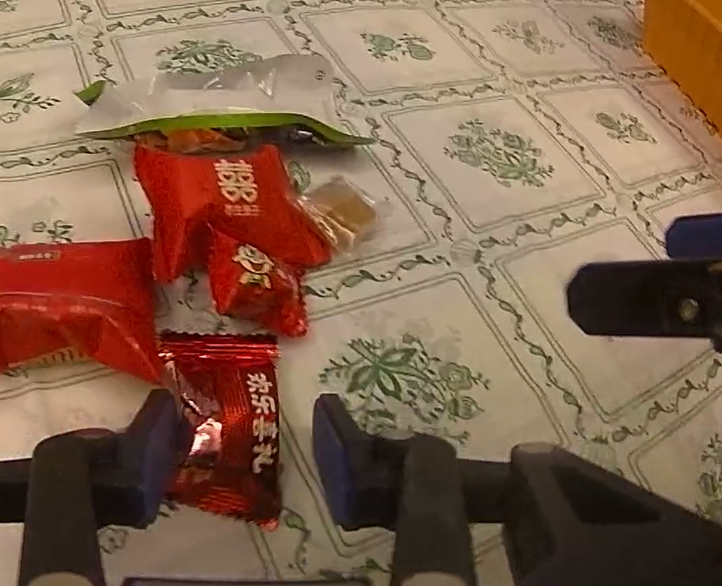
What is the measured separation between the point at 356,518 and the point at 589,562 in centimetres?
4.3

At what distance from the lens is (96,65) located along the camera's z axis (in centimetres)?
25.4

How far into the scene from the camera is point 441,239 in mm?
236

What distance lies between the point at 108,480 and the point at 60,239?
131 mm

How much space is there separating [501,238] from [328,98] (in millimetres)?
93

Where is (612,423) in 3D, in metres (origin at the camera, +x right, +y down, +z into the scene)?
(0.086, 0.044, 0.203)

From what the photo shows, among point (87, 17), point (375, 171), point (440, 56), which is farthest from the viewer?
point (440, 56)

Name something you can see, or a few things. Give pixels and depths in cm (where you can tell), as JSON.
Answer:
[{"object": "silver-green pouch", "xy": [222, 101], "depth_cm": 22.4}, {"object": "clear-wrapped brown candy", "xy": [342, 212]}, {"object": "dark red foil packet", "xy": [235, 439], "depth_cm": 15.2}, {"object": "big red packet", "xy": [47, 310], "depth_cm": 14.7}, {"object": "small red candy", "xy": [257, 281], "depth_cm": 17.7}]

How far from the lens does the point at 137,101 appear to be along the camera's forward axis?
210mm

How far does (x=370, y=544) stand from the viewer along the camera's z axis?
0.161 meters

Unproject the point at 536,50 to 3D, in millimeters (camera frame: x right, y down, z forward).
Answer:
(109, -140, 353)

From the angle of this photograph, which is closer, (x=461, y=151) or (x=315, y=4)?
(x=461, y=151)

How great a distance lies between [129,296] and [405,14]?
255 millimetres

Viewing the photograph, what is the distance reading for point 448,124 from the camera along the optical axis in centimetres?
28.2

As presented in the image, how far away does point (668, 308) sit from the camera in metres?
0.144

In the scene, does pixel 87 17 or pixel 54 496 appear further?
pixel 87 17

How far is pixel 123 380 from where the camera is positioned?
171mm

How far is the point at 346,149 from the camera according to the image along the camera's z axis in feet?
0.838
